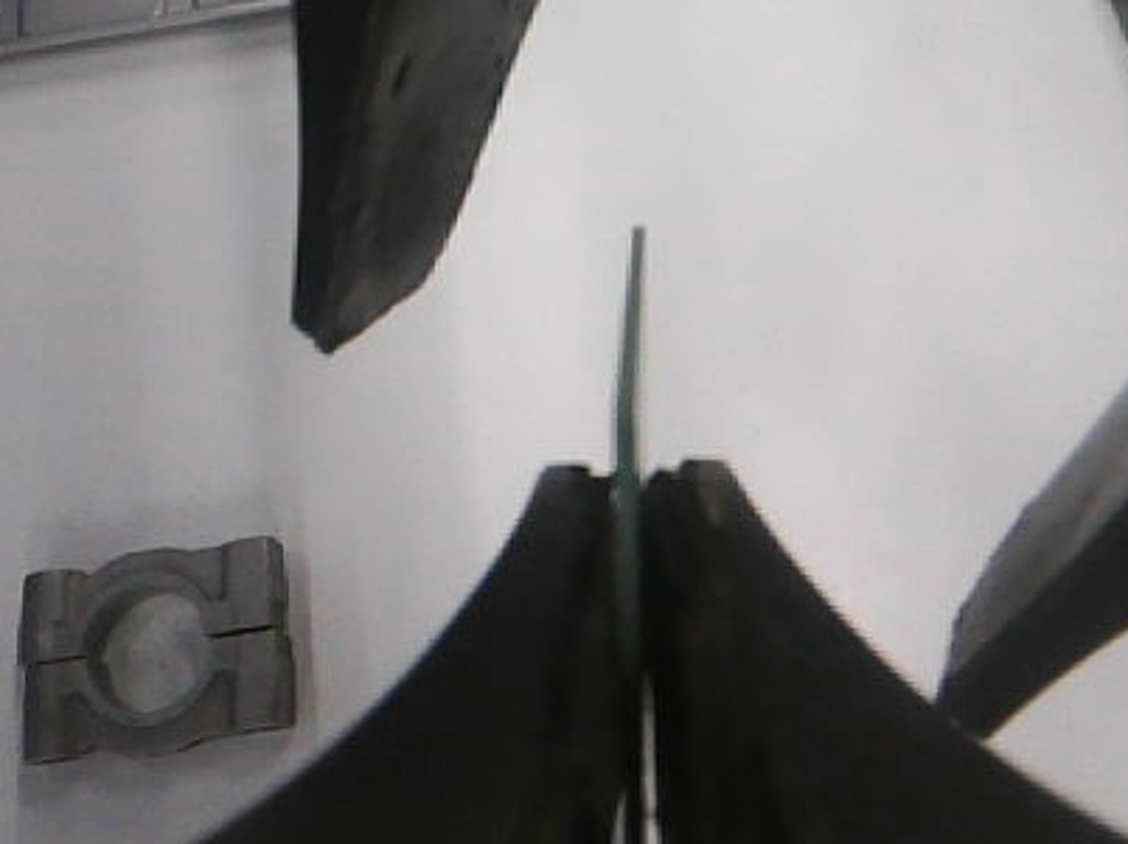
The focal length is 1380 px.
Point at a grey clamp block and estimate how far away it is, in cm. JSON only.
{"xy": [206, 607], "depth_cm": 28.4}
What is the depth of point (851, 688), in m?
0.077
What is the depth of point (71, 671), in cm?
28.0
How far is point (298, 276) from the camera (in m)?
0.150
